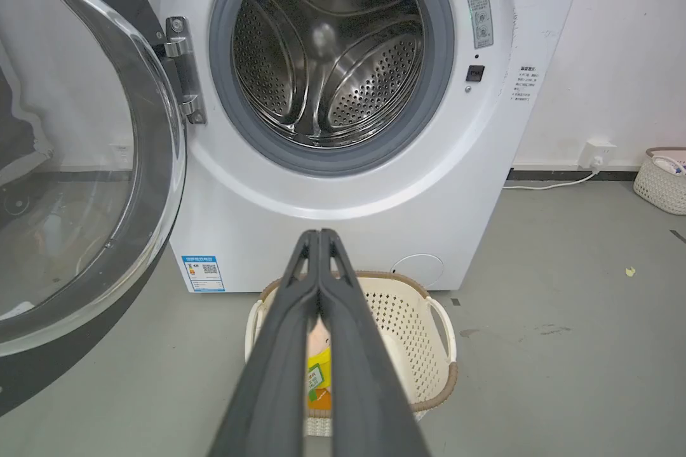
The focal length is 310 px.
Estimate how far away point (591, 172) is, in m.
1.106
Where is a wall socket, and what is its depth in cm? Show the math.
Location: (599, 150)
Endpoints: (589, 169), (603, 140)
Apparent size = √((603 - 589)² + (169 - 140)²) = 32 px
Physical size ≈ 10.5 cm
Distance from the camera = focal length × physical size / apparent size = 310 × 10.5 / 32 = 101.7 cm
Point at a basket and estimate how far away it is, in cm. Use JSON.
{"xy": [401, 303], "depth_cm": 58.1}
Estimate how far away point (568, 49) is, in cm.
87.8
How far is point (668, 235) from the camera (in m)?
0.895
